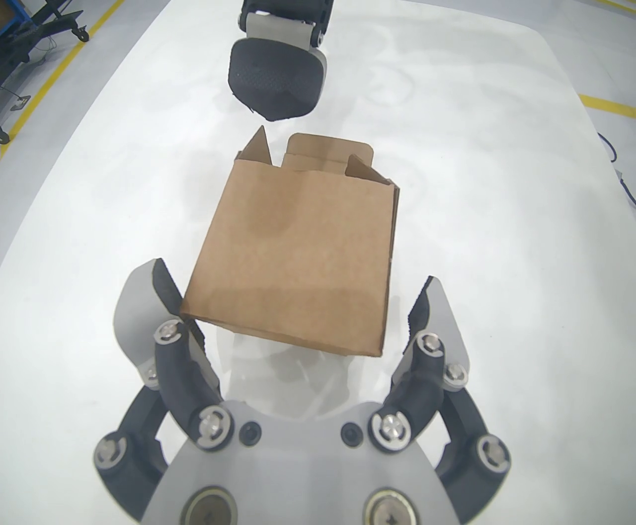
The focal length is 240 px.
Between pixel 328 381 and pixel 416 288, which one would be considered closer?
pixel 328 381

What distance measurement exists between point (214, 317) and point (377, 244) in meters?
0.073

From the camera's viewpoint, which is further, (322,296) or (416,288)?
(416,288)

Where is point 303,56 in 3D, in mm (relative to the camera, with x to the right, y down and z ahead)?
(0, -121, 131)

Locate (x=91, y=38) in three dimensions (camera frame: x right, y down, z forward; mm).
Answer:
(-1512, -1628, 1467)

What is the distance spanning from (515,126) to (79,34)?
259.5 centimetres

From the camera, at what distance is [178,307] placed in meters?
0.095

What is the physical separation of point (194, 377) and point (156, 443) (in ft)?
0.096

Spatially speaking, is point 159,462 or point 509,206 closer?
point 159,462

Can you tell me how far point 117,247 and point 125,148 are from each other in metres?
0.114

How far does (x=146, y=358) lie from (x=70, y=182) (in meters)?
0.245

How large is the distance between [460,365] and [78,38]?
9.181 feet

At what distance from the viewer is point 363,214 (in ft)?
0.348

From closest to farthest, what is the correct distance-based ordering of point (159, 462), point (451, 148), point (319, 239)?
point (159, 462) < point (319, 239) < point (451, 148)

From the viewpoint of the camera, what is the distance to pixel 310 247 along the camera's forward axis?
0.330 feet

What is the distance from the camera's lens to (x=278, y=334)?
0.091m

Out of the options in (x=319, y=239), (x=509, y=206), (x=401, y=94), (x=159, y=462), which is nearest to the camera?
(x=159, y=462)

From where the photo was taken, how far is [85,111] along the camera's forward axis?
1179 millimetres

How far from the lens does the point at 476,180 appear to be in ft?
0.709

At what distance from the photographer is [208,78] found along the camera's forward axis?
26.6 centimetres

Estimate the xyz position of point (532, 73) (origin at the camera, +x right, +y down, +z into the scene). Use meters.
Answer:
(0.300, -0.253, 0.275)

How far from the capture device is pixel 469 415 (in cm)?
7.2

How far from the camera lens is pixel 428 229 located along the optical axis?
0.198 metres
